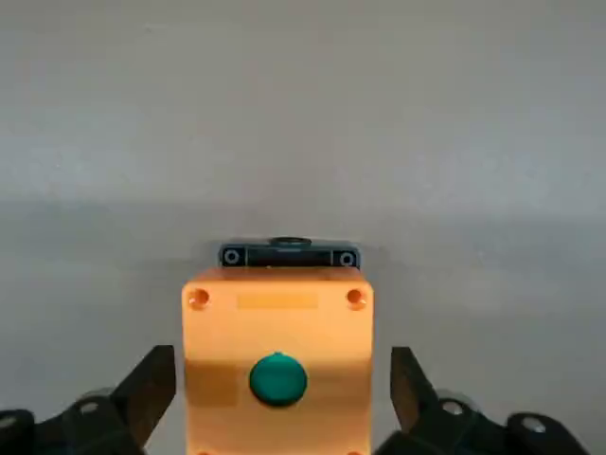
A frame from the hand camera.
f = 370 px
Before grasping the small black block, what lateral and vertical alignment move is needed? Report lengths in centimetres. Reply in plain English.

Jog 0.0 cm to the right and 3.5 cm up.

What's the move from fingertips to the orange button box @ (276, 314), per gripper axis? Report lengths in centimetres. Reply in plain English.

About 0.1 cm to the left, 2.5 cm up and 2.2 cm back.

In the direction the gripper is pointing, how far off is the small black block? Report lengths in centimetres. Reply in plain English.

About 2.9 cm.

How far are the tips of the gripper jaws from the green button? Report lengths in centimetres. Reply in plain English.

My estimate: 2.4 cm.

